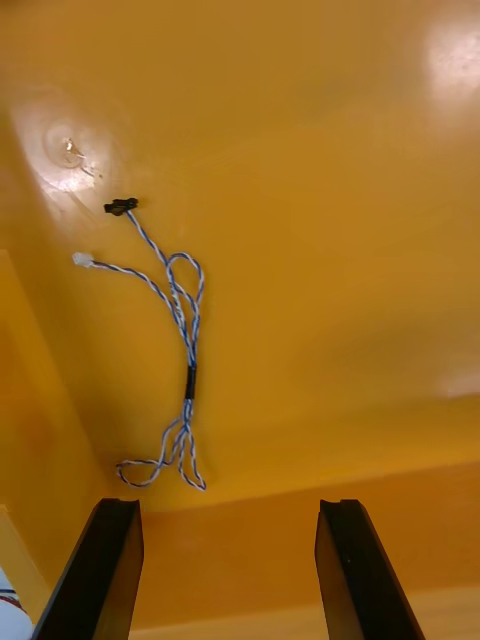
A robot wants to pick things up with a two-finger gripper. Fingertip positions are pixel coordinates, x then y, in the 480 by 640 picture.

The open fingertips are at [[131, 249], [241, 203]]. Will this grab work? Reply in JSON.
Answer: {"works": false, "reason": "misses"}

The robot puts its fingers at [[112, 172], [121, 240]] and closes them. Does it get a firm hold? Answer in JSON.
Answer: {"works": true}

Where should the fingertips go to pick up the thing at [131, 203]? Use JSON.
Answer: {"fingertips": [[72, 230], [178, 180]]}

